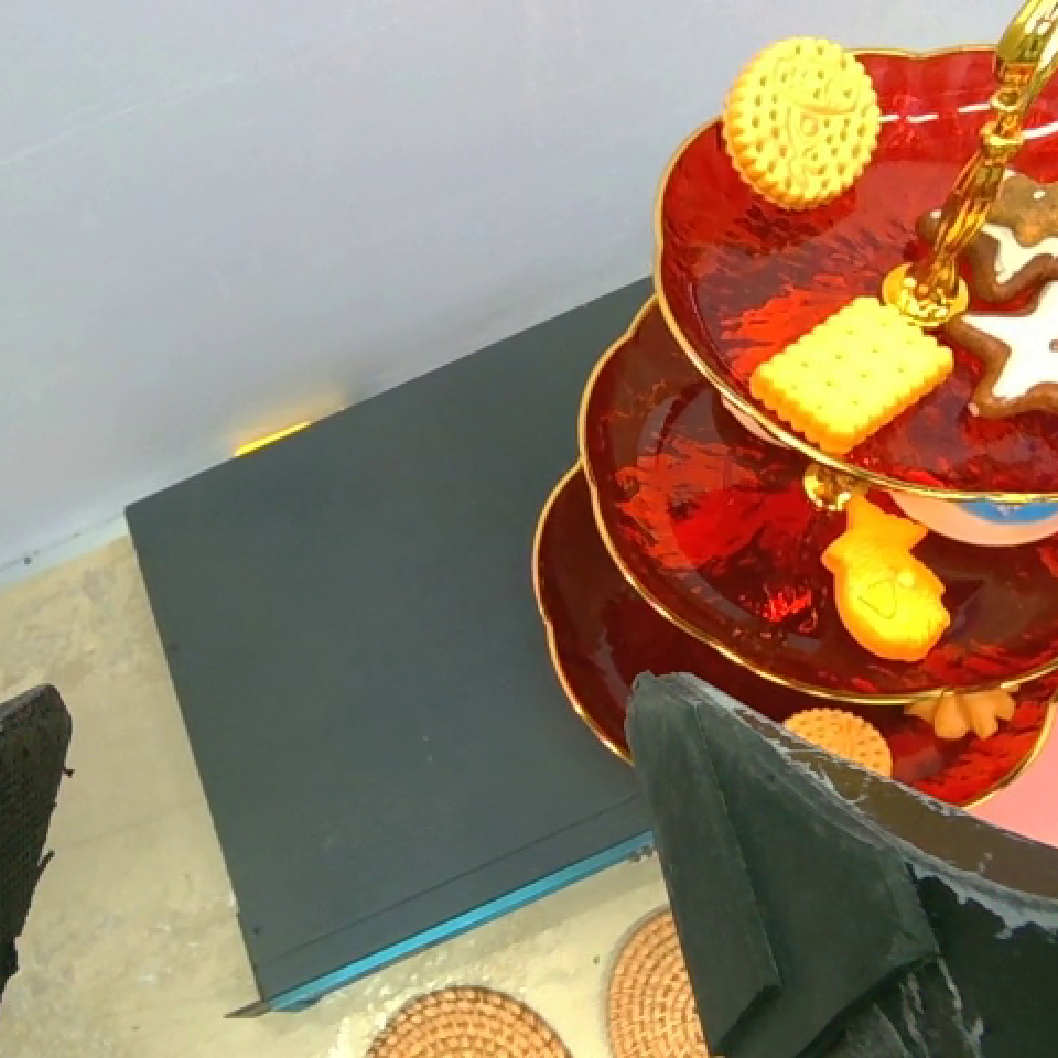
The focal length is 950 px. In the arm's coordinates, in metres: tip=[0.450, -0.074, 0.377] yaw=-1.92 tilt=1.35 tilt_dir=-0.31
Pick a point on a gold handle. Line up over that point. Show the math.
Gold handle: pixel (922, 292)
Where the gripper would land: (527, 951)
Error right in the image ≈ 0.138 m
Error up in the image ≈ 0.139 m
Image right, in the arm's axes = (cos(yaw), sin(yaw)) = (cos(-1.92), sin(-1.92)) = (-0.342, -0.940)
Image up, in the arm's axes = (-sin(yaw), cos(yaw)) = (0.940, -0.342)
Move = error right · image right + error up · image up = 0.138 · (-0.342, -0.940) + 0.139 · (0.940, -0.342) = (0.083, -0.177) m
New position = tip + move = (0.450, -0.074) + (0.083, -0.177) = (0.533, -0.251) m
Distance to move = √(0.083² + (-0.177)²) = 0.195 m
Lined up before moving (within 0.02 m)? 0.195 ≥ 0.02, so no
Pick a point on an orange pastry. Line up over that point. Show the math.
Orange pastry: pixel (889, 589)
Where the gripper would land: (527, 951)
Error right in the image ≈ 0.143 m
Error up in the image ≈ 0.095 m
Image right, in the arm's axes = (cos(yaw), sin(yaw)) = (cos(-1.92), sin(-1.92)) = (-0.342, -0.940)
Image up, in the arm's axes = (-sin(yaw), cos(yaw)) = (0.940, -0.342)
Move = error right · image right + error up · image up = 0.143 · (-0.342, -0.940) + 0.095 · (0.940, -0.342) = (0.040, -0.167) m
New position = tip + move = (0.450, -0.074) + (0.040, -0.167) = (0.490, -0.241) m
Distance to move = √(0.040² + (-0.167)²) = 0.172 m
Lined up before moving (within 0.02 m)? 0.172 ≥ 0.02, so no
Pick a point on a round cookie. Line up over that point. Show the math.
Round cookie: pixel (805, 100)
Where the gripper would land: (527, 951)
Error right in the image ≈ 0.115 m
Error up in the image ≈ 0.198 m
Image right, in the arm's axes = (cos(yaw), sin(yaw)) = (cos(-1.92), sin(-1.92)) = (-0.342, -0.940)
Image up, in the arm's axes = (-sin(yaw), cos(yaw)) = (0.940, -0.342)
Move = error right · image right + error up · image up = 0.115 · (-0.342, -0.940) + 0.198 · (0.940, -0.342) = (0.147, -0.176) m
New position = tip + move = (0.450, -0.074) + (0.147, -0.176) = (0.597, -0.250) m
Distance to move = √(0.147² + (-0.176)²) = 0.229 m
Lined up before moving (within 0.02 m)? 0.229 ≥ 0.02, so no
